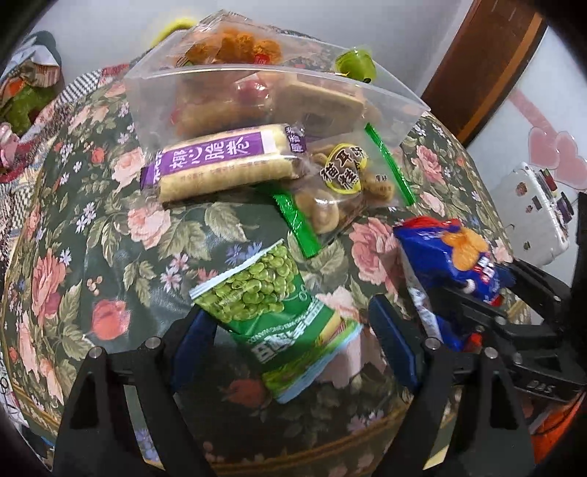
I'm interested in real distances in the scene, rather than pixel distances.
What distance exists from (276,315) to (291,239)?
59mm

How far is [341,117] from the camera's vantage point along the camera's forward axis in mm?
169

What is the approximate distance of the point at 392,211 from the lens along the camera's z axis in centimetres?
18.4

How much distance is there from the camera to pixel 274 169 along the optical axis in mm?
138

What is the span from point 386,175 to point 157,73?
0.578 feet

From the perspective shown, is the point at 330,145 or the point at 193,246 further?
the point at 330,145

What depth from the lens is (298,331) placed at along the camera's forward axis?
99 millimetres

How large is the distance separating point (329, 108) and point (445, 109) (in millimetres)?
2166

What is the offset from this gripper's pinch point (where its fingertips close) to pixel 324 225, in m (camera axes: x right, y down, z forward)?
(0.020, -0.043, 0.017)

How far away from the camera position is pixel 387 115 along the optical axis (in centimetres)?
17.1

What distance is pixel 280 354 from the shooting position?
9.4 centimetres

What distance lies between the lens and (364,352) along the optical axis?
0.116m

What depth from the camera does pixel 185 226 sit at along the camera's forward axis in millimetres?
136

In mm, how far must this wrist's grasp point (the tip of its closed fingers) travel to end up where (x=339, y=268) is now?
34

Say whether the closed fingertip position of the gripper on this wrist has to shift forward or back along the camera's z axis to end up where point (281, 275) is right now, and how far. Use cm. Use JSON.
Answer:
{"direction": "back", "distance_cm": 1.9}

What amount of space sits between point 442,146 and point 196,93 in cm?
31.7

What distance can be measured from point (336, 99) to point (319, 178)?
0.070 m

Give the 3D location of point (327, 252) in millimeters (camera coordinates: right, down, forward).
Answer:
(21, 10, 147)

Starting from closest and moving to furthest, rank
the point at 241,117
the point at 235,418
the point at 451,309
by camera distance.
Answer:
the point at 235,418 < the point at 451,309 < the point at 241,117

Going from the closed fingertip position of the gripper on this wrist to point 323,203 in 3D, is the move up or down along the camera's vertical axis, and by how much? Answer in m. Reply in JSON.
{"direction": "up", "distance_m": 0.057}

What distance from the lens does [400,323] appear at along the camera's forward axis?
8.4 cm

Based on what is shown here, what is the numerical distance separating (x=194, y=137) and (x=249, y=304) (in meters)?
0.138

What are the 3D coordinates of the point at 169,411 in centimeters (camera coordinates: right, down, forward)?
(-3.4, 4.7, 4.0)

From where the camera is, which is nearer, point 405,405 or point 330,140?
point 405,405

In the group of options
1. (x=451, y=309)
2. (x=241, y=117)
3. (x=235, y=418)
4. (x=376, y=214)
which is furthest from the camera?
(x=376, y=214)

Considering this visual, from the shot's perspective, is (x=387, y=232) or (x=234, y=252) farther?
(x=387, y=232)

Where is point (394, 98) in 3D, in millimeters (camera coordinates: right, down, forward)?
(85, -118, 152)
